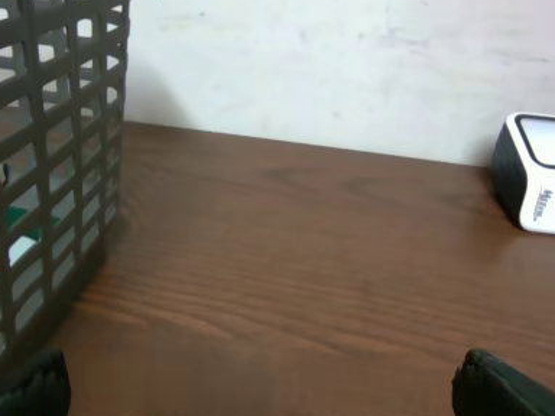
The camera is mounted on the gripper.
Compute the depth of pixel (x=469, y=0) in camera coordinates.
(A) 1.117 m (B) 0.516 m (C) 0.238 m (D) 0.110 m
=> B
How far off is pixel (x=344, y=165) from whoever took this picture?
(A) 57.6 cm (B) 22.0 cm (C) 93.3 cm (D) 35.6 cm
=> A
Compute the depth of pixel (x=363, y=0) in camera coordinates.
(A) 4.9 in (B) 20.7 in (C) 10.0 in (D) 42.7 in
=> B
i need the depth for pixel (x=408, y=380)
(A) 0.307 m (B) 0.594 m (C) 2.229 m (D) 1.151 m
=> A
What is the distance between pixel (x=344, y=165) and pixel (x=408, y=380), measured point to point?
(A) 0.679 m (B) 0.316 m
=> B
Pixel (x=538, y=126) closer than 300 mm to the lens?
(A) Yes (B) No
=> B
